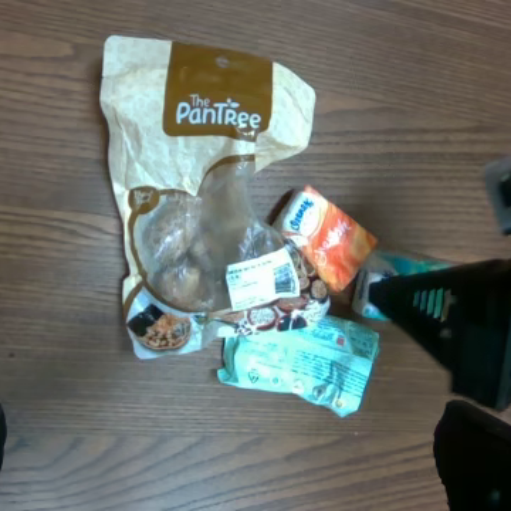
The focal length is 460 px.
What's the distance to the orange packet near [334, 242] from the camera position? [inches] I'd say 13.8 inches.
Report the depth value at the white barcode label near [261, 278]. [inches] Close to 12.2 inches.
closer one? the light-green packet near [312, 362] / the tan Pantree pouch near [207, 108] The tan Pantree pouch, I think.
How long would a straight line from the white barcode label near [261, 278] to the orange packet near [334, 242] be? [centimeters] Roughly 7.7 centimeters in a straight line.
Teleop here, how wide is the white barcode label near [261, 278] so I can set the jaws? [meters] 0.031 meters, roughly.
